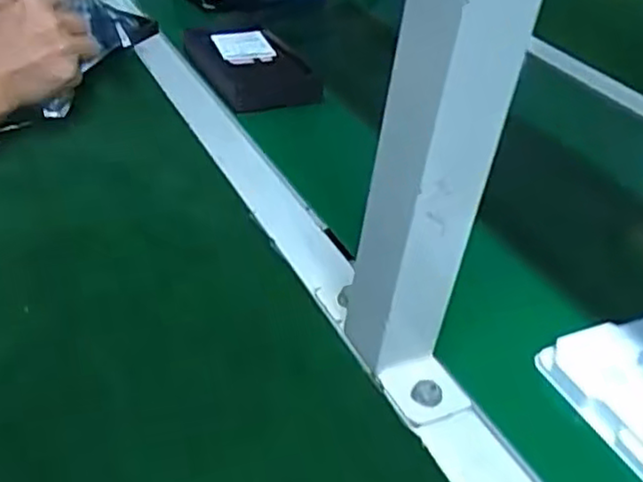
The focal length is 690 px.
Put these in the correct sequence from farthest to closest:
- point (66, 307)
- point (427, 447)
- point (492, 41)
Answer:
point (66, 307), point (427, 447), point (492, 41)

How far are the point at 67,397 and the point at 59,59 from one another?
0.920ft

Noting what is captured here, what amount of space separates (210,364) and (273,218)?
15.9 centimetres

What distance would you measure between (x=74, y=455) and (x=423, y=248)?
204 millimetres

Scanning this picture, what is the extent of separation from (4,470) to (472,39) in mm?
297

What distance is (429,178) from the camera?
331mm

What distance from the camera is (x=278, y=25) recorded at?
0.926 meters

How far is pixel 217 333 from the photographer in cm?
41.6

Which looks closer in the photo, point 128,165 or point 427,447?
point 427,447

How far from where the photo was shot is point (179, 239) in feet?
1.619

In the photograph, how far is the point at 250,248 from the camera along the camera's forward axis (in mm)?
494

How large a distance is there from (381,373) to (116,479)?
6.24 inches

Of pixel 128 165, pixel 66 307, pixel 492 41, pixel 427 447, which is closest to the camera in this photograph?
pixel 492 41

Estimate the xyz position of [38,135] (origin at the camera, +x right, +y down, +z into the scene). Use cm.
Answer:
(-24.7, -9.1, 58.3)

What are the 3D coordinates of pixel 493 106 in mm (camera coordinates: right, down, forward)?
(77, -62, 327)

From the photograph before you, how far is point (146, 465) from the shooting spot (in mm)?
337

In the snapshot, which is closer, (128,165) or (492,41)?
(492,41)

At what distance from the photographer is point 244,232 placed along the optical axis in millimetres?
510

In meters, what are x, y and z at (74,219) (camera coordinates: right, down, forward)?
(-0.183, -0.015, 0.493)

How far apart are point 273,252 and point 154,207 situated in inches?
4.03

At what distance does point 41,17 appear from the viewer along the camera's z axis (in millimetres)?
522

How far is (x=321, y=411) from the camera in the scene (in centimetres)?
38.0

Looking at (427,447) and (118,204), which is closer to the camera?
(427,447)
